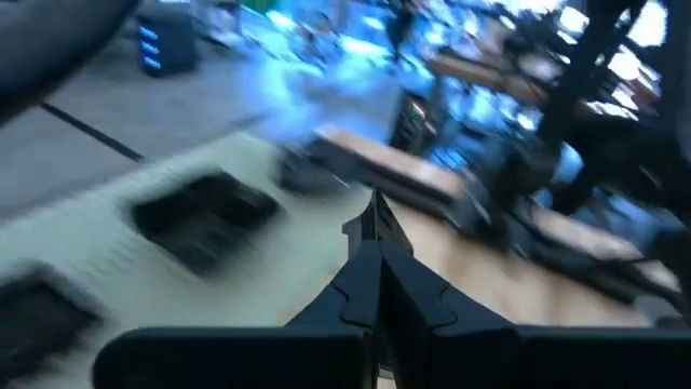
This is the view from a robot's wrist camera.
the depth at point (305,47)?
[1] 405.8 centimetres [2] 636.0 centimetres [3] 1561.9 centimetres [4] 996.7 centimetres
1
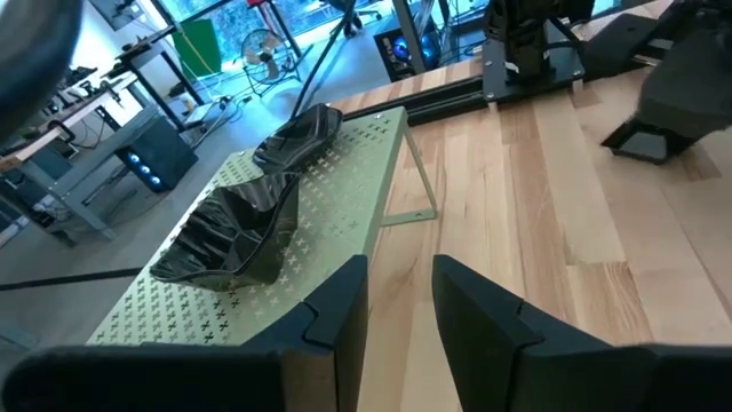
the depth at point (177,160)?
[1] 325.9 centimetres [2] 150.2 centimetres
1
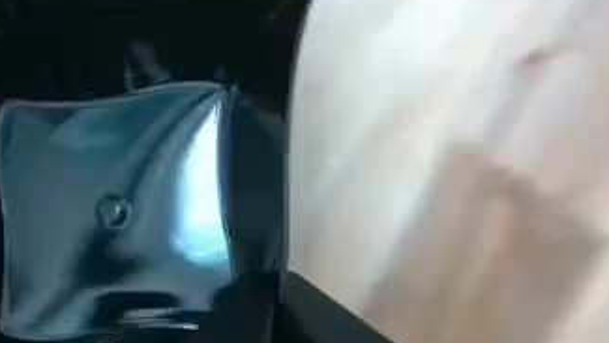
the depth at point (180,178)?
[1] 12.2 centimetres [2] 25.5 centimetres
1
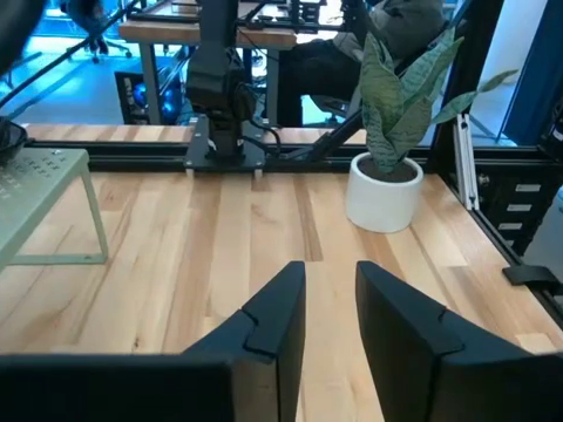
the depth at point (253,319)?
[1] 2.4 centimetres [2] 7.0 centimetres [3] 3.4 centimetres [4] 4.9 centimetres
2
